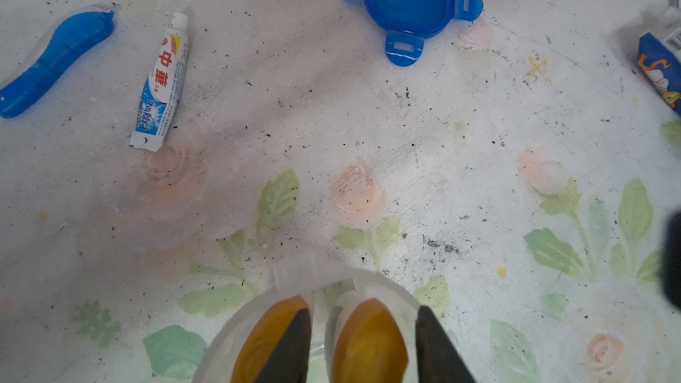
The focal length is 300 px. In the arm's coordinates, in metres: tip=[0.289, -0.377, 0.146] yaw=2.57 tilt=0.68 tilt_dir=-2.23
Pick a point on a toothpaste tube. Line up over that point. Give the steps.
Toothpaste tube: at (162, 90)
Spot straight below the gripper: (353, 267)
Error right in the image ≈ -0.150 m
Error up in the image ≈ 0.127 m
Image right, in the arm's axes = (cos(yaw), sin(yaw)) = (cos(2.57), sin(2.57)) = (-0.841, 0.541)
Image up, in the arm's axes = (-sin(yaw), cos(yaw)) = (-0.541, -0.841)
Move = error right × image right + error up × image up = -0.150 × (-0.841, 0.541) + 0.127 × (-0.541, -0.841) = (0.057, -0.188) m
Target = tip + move = (0.289, -0.377) + (0.057, -0.188) = (0.346, -0.565) m
Length of the move = √(0.057² + (-0.188)²) = 0.196 m
Lined up before the move (within 0.02 m)? 0.196 ≥ 0.02, so no
